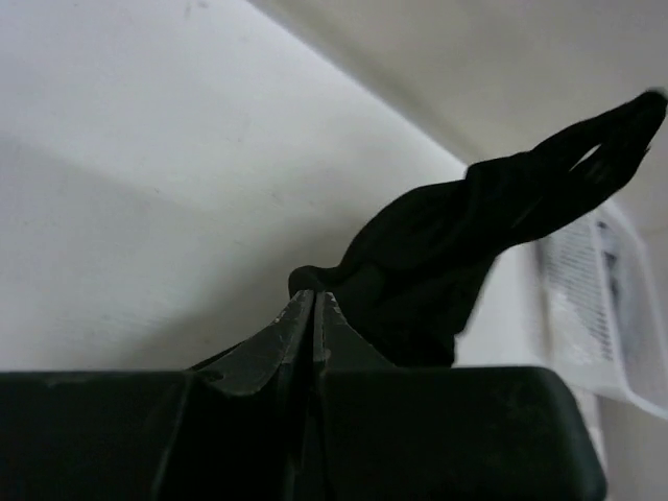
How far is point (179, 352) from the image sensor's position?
0.294 meters

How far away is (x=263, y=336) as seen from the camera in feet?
0.325

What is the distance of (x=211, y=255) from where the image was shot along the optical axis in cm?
33.0

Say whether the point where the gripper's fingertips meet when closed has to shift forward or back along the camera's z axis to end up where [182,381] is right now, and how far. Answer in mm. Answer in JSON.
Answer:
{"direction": "back", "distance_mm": 115}

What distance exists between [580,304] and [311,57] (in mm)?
538

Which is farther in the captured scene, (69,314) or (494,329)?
(494,329)

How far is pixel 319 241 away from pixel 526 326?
0.394 metres

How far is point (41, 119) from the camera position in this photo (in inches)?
10.98

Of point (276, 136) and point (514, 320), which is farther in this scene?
point (514, 320)

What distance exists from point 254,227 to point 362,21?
0.970 ft

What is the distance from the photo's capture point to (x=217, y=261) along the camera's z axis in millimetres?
332

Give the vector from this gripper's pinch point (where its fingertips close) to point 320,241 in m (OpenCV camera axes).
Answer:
(-0.001, -0.031, 0.257)

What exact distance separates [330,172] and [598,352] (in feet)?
1.552

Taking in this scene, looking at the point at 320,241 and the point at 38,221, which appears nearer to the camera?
the point at 38,221

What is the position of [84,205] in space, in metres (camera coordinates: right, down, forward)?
(-0.169, -0.036, 0.281)

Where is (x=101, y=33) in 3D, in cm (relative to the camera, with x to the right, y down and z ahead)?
(-18.0, -17.9, 32.3)

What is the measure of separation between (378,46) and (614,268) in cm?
57.6

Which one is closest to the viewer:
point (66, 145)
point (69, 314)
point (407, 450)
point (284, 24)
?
point (407, 450)

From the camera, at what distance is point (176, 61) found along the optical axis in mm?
359

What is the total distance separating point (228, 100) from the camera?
0.382 metres

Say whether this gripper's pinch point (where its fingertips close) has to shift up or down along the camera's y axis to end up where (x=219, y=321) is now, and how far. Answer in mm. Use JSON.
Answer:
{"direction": "down", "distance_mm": 35}

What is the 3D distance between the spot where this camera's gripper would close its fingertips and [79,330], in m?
0.192

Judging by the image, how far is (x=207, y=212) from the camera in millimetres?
338

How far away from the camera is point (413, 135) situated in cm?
56.3

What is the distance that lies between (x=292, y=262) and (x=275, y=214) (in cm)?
4.8

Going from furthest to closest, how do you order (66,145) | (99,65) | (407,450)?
(99,65), (66,145), (407,450)

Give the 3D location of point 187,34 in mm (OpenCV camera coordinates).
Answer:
(-129, -206, 374)
